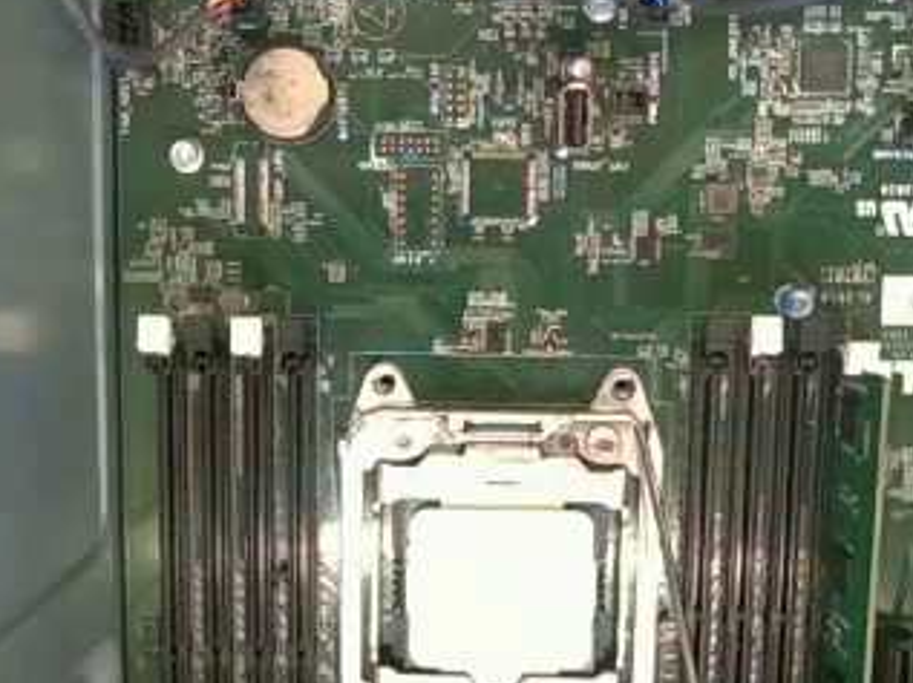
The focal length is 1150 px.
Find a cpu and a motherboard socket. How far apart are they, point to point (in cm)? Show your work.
Cpu: at (496, 597), depth: about 27.0 cm
Motherboard socket: at (367, 632), depth: about 27.8 cm
Gap across the image: about 3.3 cm
Depth gap = 27.8 - 27.0 = 0.8 cm
Total distance = sqrt(gap across the image^2 + depth gap^2) = sqrt(3.3^2 + 0.8^2) = 3.4 cm
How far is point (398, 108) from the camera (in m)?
0.27
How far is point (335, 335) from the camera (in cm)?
27.2
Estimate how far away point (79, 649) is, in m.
0.26
